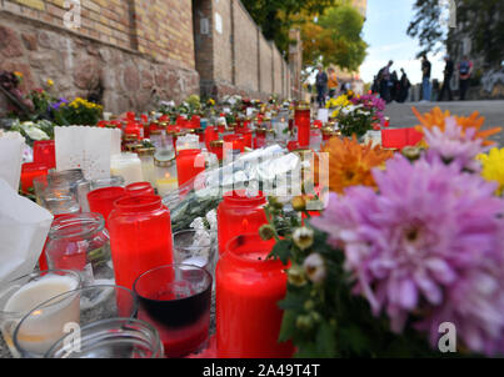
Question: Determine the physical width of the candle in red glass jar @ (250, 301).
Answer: 6.0 cm

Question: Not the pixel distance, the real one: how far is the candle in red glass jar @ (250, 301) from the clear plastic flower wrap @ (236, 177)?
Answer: 30.9 cm

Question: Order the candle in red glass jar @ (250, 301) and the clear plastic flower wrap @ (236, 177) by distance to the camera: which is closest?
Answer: the candle in red glass jar

